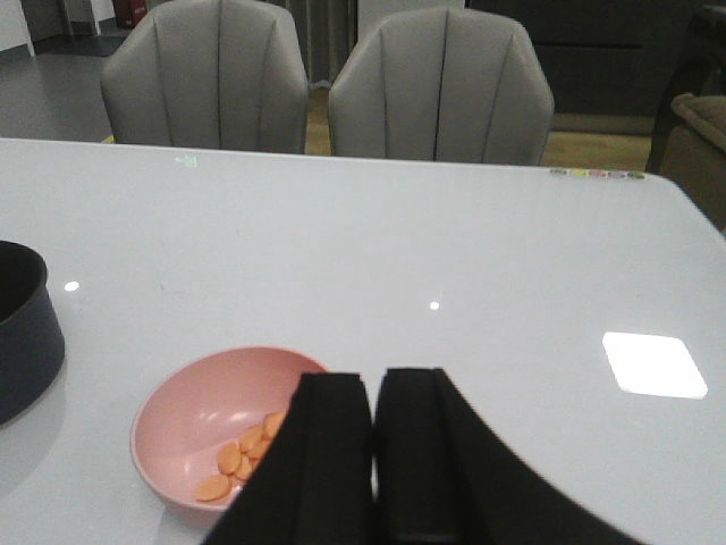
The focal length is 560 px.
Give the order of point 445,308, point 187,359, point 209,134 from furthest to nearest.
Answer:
point 209,134 → point 445,308 → point 187,359

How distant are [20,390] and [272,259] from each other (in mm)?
278

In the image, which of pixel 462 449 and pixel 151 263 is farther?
pixel 151 263

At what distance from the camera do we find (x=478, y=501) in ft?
0.238

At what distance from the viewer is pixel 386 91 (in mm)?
1272

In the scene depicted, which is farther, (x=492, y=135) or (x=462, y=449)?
(x=492, y=135)

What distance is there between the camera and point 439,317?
54.6cm

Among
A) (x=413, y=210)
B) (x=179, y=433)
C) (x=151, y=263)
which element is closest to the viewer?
(x=179, y=433)

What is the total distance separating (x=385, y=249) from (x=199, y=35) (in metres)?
0.950

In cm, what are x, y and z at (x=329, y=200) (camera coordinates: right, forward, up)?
(-4.1, 76.4, 8.1)

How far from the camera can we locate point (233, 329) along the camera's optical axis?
1.721ft

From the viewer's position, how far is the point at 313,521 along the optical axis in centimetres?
7.5

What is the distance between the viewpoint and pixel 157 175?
2.716ft

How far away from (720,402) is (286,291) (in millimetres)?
397

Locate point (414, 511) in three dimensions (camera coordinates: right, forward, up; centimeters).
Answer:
(0.8, 7.8, -3.5)

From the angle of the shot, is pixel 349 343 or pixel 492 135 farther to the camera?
pixel 492 135

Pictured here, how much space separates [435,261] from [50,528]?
16.88 inches

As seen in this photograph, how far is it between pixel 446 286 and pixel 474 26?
0.867m

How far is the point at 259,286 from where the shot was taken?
58.5 centimetres

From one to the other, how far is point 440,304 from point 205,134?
103.0cm

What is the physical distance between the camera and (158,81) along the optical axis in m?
1.333

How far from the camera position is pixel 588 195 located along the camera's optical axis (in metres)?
0.782

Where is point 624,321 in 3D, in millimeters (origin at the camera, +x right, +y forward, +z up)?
(256, 544, -60)
